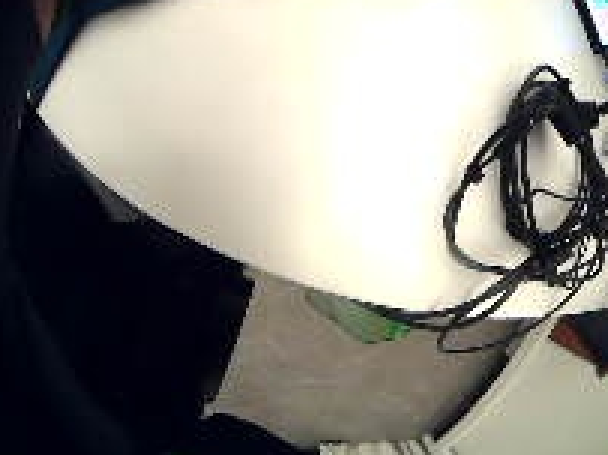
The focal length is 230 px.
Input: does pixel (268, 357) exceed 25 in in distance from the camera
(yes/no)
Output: yes
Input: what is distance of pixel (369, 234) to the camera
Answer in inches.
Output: 5.6
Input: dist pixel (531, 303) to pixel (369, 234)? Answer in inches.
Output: 8.8
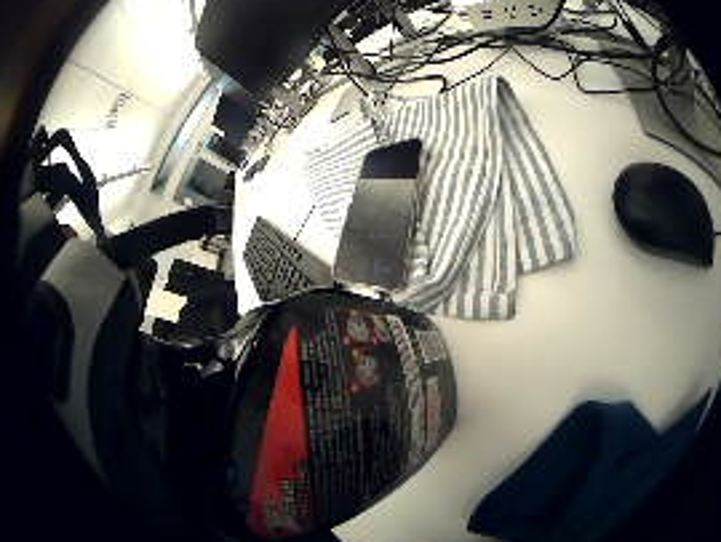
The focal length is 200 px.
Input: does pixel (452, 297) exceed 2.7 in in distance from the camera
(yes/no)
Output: yes
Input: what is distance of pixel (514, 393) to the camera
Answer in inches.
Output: 3.7
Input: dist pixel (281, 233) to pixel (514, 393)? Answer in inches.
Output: 14.6
